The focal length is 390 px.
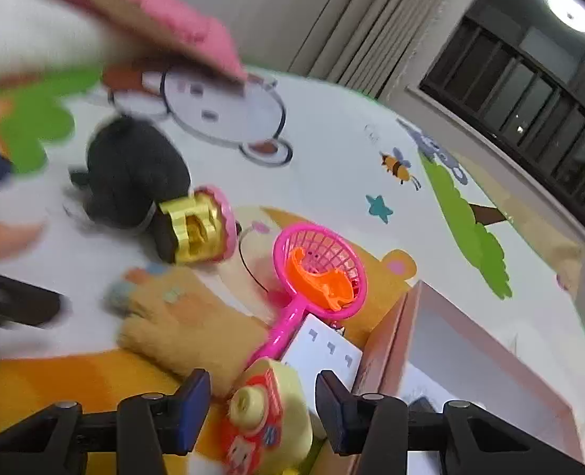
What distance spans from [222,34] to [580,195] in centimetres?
206.9

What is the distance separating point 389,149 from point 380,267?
0.244 meters

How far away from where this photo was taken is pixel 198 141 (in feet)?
1.335

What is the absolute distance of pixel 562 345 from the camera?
0.533 m

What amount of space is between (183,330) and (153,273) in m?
0.048

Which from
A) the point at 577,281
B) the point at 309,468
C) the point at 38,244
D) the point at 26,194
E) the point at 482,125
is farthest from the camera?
the point at 482,125

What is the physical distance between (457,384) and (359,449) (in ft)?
0.810

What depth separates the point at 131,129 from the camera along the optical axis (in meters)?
0.251

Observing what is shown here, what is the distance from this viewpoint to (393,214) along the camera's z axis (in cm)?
52.0

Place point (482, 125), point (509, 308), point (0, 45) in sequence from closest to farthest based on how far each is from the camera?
point (0, 45)
point (509, 308)
point (482, 125)

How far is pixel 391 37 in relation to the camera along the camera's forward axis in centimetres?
176.5

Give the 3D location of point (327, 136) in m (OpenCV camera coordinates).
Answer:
(0.050, -0.141, 0.538)

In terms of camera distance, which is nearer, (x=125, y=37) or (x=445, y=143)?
(x=125, y=37)

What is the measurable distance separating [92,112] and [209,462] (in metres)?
0.337

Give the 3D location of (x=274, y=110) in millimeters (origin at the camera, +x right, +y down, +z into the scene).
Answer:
(-23, -174, 519)

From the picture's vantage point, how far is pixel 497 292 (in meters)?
0.552

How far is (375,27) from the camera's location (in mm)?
1775

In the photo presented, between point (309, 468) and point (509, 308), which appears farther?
point (509, 308)

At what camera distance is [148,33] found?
41.4 cm

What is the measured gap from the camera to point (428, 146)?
0.684 metres

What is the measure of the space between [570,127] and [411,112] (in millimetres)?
921

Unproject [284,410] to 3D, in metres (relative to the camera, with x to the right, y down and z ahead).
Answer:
(-0.003, 0.073, 0.156)

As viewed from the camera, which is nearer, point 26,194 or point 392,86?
point 26,194
